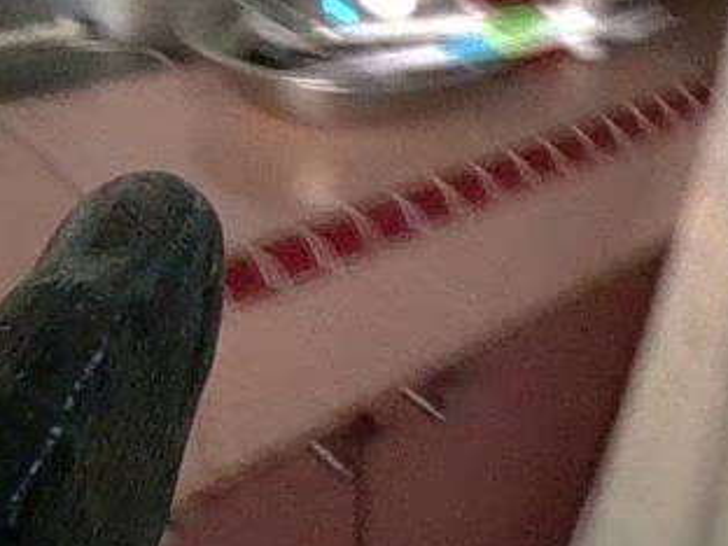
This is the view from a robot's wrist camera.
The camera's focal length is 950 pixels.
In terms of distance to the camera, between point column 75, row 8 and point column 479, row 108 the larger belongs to point column 75, row 8.
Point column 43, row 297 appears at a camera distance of 3.1 inches.
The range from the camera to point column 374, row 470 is 18.7 inches.
